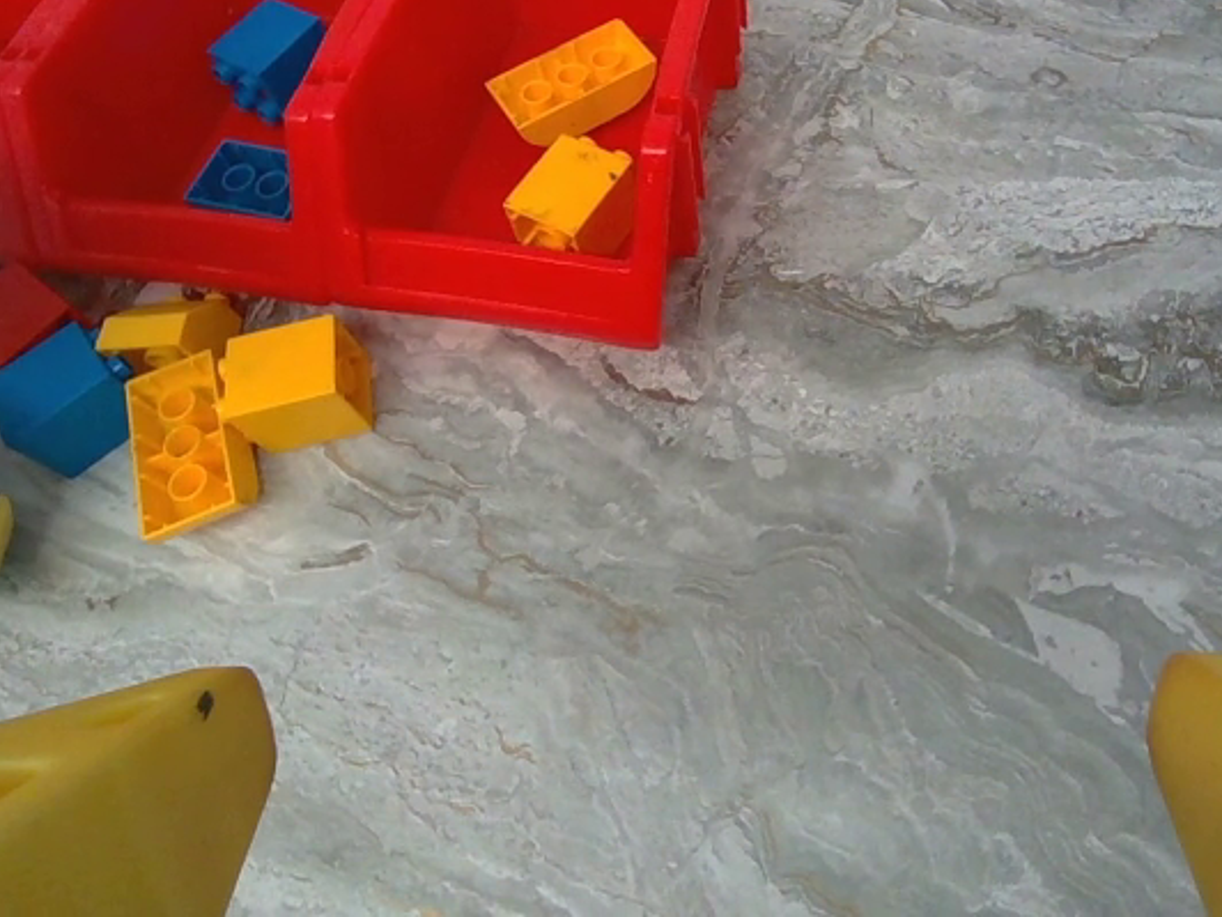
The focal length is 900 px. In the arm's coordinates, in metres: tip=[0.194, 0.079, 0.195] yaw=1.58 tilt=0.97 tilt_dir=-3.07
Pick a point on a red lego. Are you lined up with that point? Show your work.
Red lego: pixel (12, 309)
Spot straight below the gripper: (776, 819)
Gap right in the picture ≈ -0.268 m
Gap up in the picture ≈ 0.170 m
Picture right, in the arm's axes = (cos(yaw), sin(yaw)) = (cos(1.58), sin(1.58)) = (-0.009, 1.000)
Picture up, in the arm's axes = (-sin(yaw), cos(yaw)) = (-1.000, -0.009)
Move = gap right · picture right + gap up · picture up = -0.268 · (-0.009, 1.000) + 0.170 · (-1.000, -0.009) = (-0.168, -0.270) m
Goal = tip + move = (0.194, 0.079) + (-0.168, -0.270) = (0.026, -0.191) m
Distance to move = √((-0.168)² + (-0.270)²) = 0.318 m
Lined up (within 0.02 m)? 0.318 ≥ 0.02, so no
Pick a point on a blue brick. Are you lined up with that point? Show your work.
Blue brick: pixel (58, 401)
Spot straight below the gripper: (776, 819)
Gap right in the picture ≈ -0.236 m
Gap up in the picture ≈ 0.130 m
Picture right, in the arm's axes = (cos(yaw), sin(yaw)) = (cos(1.58), sin(1.58)) = (-0.009, 1.000)
Picture up, in the arm's axes = (-sin(yaw), cos(yaw)) = (-1.000, -0.009)
Move = gap right · picture right + gap up · picture up = -0.236 · (-0.009, 1.000) + 0.130 · (-1.000, -0.009) = (-0.128, -0.237) m
Goal = tip + move = (0.194, 0.079) + (-0.128, -0.237) = (0.066, -0.158) m
Distance to move = √((-0.128)² + (-0.237)²) = 0.269 m
Lined up (within 0.02 m)? 0.269 ≥ 0.02, so no
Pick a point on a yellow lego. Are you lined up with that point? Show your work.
Yellow lego: pixel (584, 83)
Spot straight below the gripper: (776, 819)
Gap right in the picture ≈ -0.061 m
Gap up in the picture ≈ 0.265 m
Picture right, in the arm's axes = (cos(yaw), sin(yaw)) = (cos(1.58), sin(1.58)) = (-0.009, 1.000)
Picture up, in the arm's axes = (-sin(yaw), cos(yaw)) = (-1.000, -0.009)
Move = gap right · picture right + gap up · picture up = -0.061 · (-0.009, 1.000) + 0.265 · (-1.000, -0.009) = (-0.264, -0.063) m
Goal = tip + move = (0.194, 0.079) + (-0.264, -0.063) = (-0.070, 0.016) m
Distance to move = √((-0.264)² + (-0.063)²) = 0.271 m
Lined up (within 0.02 m)? 0.271 ≥ 0.02, so no
